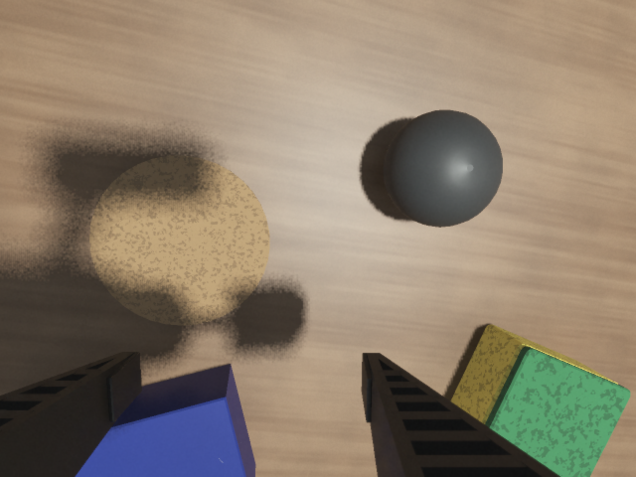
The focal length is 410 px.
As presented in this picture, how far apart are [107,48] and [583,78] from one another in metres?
0.259

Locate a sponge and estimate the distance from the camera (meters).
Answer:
(541, 400), 0.211 meters

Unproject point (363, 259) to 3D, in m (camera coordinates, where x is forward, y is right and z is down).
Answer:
(0.229, 0.026, 0.012)

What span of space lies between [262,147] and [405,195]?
7.9cm

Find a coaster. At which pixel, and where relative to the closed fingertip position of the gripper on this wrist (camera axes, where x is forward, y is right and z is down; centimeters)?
(179, 239), offset (5.9, -4.6, -4.8)

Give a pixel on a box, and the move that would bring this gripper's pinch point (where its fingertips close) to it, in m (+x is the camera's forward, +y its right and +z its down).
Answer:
[179, 431], offset (0.038, -0.039, 0.040)

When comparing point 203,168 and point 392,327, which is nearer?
point 203,168

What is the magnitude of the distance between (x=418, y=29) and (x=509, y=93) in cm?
6.4

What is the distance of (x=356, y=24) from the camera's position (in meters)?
0.211

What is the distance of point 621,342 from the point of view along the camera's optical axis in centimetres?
26.3

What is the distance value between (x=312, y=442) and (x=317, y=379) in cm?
4.0

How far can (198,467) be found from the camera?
192mm

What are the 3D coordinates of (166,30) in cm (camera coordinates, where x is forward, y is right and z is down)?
(19.9, -7.3, -10.1)

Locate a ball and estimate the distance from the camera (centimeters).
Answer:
[442, 168], 17.2 centimeters

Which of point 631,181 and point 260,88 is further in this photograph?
point 631,181

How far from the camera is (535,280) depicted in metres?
0.247

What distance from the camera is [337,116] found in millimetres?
216

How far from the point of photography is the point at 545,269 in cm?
24.7

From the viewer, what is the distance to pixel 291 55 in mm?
209

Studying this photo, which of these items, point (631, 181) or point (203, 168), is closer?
point (203, 168)

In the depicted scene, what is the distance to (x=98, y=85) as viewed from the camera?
0.198 metres
